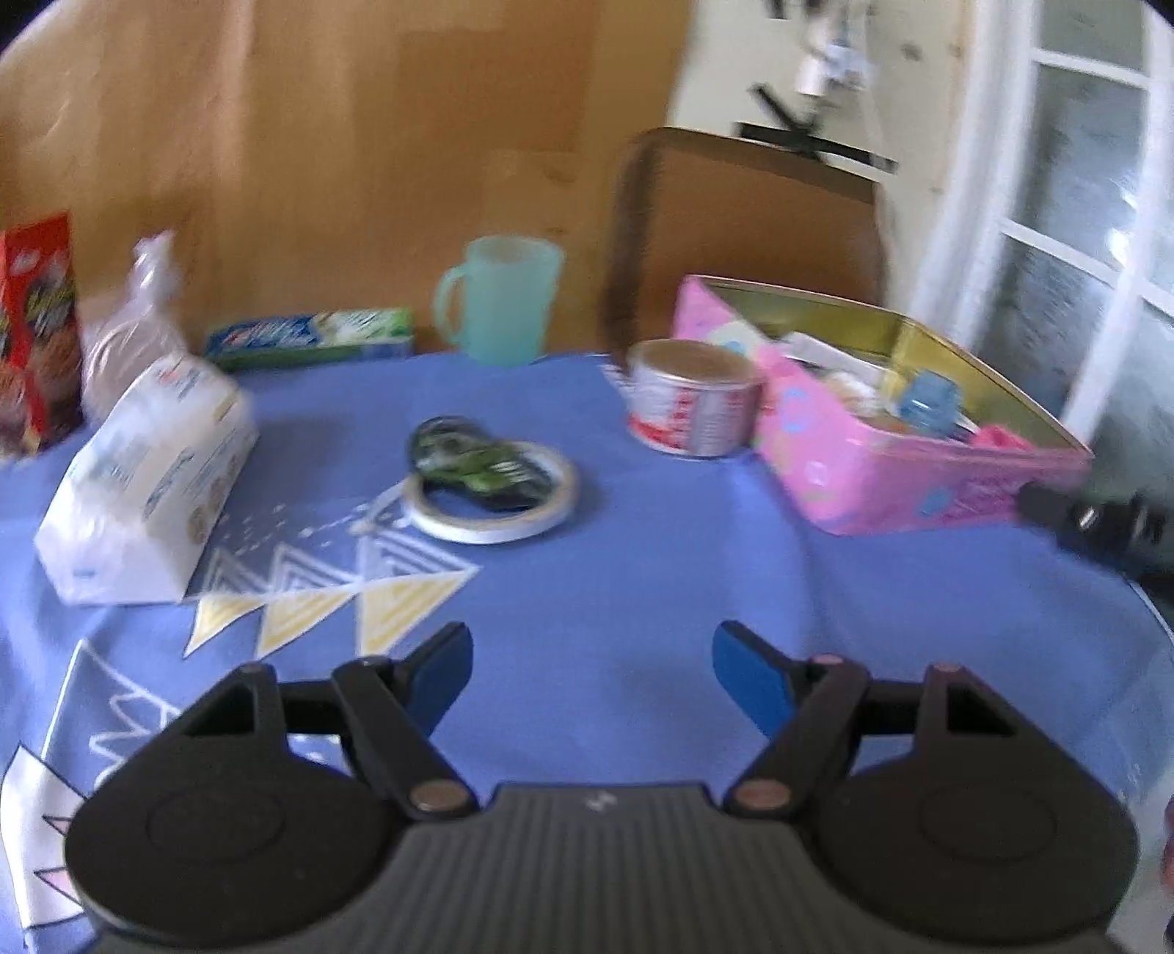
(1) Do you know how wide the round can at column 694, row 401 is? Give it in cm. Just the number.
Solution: 9.1
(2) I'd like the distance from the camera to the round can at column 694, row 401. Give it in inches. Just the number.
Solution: 13.1
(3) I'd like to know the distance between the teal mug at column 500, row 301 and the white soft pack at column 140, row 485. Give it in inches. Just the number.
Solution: 12.4
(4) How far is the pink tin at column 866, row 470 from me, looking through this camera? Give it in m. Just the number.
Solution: 0.277
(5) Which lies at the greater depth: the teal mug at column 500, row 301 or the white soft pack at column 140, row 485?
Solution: teal mug
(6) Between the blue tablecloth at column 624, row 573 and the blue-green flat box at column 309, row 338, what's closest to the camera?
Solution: blue tablecloth
